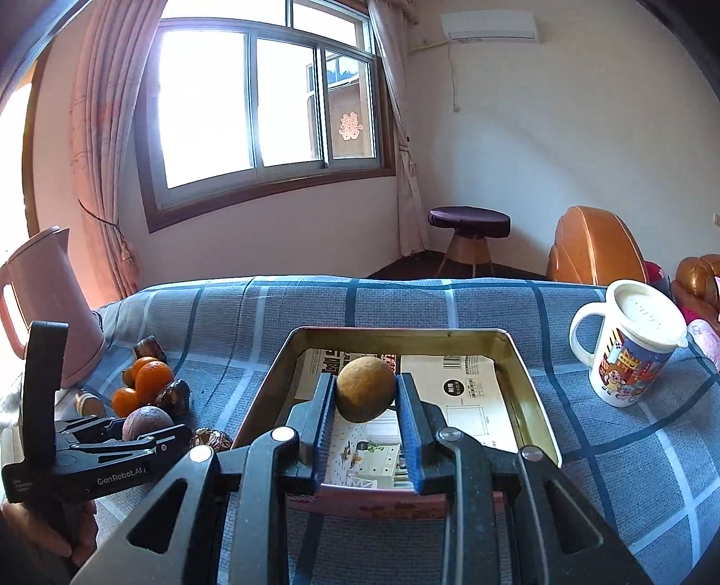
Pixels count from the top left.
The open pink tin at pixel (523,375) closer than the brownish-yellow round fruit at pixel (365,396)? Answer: no
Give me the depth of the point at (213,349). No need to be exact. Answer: 29 centimeters
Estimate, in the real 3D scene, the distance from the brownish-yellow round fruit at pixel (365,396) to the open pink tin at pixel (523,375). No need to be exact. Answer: 15 centimeters
